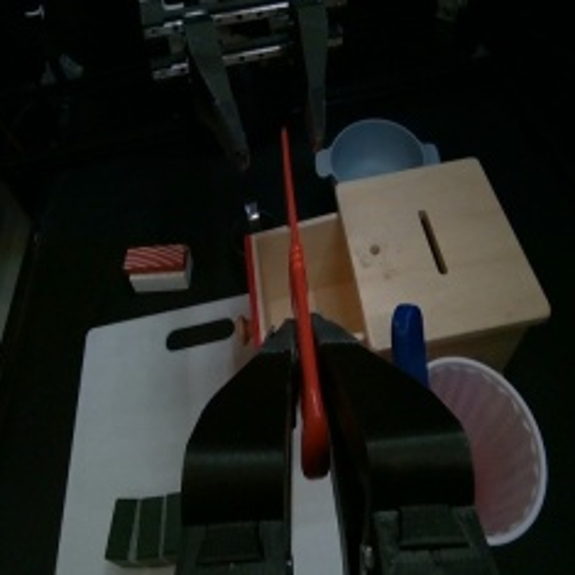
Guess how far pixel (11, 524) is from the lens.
Roughly 0.358 meters.
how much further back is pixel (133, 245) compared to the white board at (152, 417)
Roughly 0.114 meters.
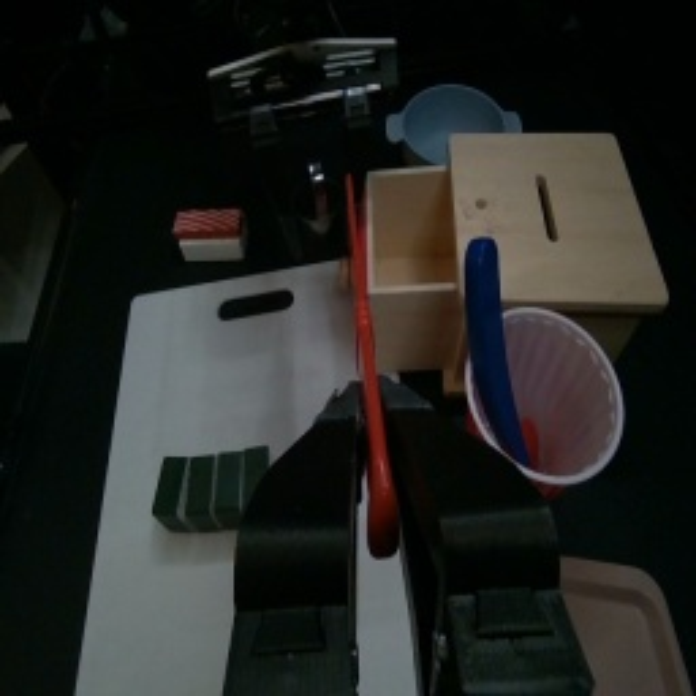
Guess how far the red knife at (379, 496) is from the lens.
Roughly 0.099 meters.
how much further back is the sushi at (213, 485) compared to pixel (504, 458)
Roughly 0.240 meters.
